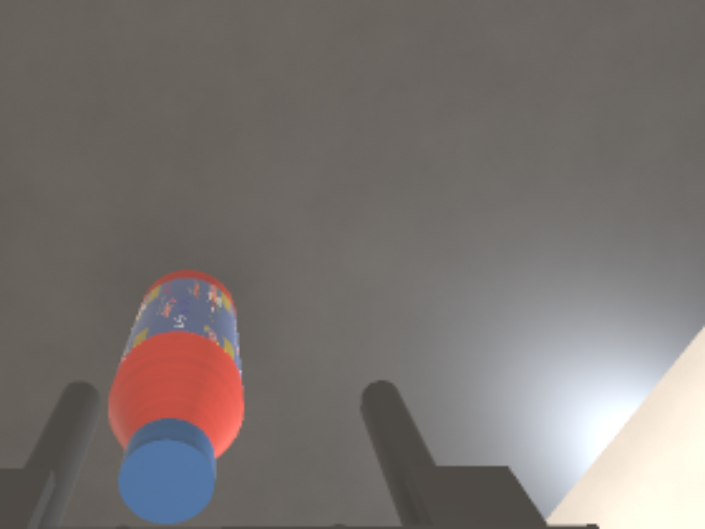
Operator: Distance between point (648, 13) and the bottle seen at (177, 396) please
No need to be exact.
Robot: I get 12 inches.
Operator: Give me the direct distance from point (89, 227) to point (321, 306). No need to be exact.
Robot: Around 5 inches, point to point.
Operator: Estimate the distance between the camera and the bottle seen at (177, 396). No need to be exact.
Robot: 8 inches.
Operator: Please compute the straight-line distance between point (678, 351) and point (683, 190). No need to be exact.
Robot: Estimated: 4 inches.
Operator: What's the straight distance from point (545, 34) over to point (648, 245)? No need to be exact.
Robot: Best guess: 5 inches.
Operator: At what distance from the camera does point (683, 190) appear? No need to be exact.
Robot: I'd say 14 inches.
Operator: distance from camera to point (648, 13)? No need to be exact.
Robot: I'd estimate 13 inches.
Operator: For point (89, 227) and point (648, 245), whose distance to the camera is larger?
Robot: Point (648, 245) is the more distant one.
